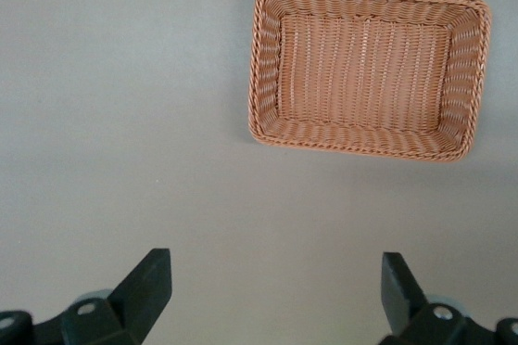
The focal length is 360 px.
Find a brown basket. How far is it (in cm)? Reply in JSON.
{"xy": [372, 70], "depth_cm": 59.3}
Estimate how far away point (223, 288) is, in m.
0.67
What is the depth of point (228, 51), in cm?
59.8
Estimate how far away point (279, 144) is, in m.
0.56
